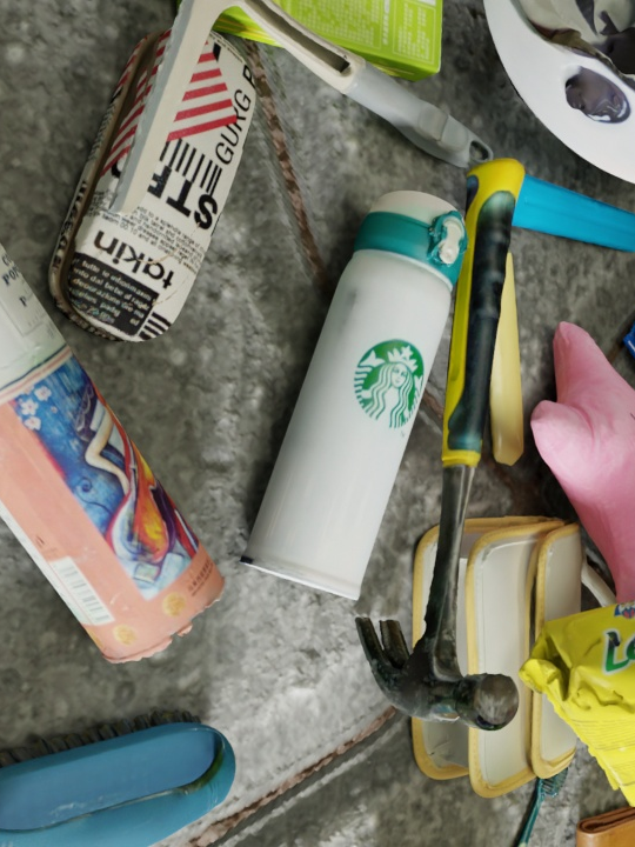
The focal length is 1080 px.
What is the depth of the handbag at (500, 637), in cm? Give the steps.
Edge pixels: (509, 516), (509, 793)
Real size parallel to the image plane ≈ 17.8 cm
Apparent size = 793 - 516 = 277 px
Depth = focal length × real size / apparent size = 1080 × 17.8 / 277 = 69.4 cm
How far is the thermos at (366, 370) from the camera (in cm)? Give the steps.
Edge pixels: (427, 192), (296, 584)
Real size parallel to the image plane ≈ 22.8 cm
Apparent size = √((427 - 296)² + (584 - 192)²) = 413 px
Depth = focal length × real size / apparent size = 1080 × 22.8 / 413 = 59.6 cm
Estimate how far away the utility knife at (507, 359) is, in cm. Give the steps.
Edge pixels: (508, 252), (508, 465)
Real size parallel to the image plane ≈ 13.7 cm
Apparent size = 465 - 252 = 213 px
Depth = focal length × real size / apparent size = 1080 × 13.7 / 213 = 69.5 cm
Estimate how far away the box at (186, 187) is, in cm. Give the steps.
Edge pixels: (216, 33), (96, 333)
Real size parallel to the image plane ≈ 15.9 cm
Apparent size = √((216 - 96)² + (333 - 33)²) = 323 px
Depth = focal length × real size / apparent size = 1080 × 15.9 / 323 = 53.2 cm
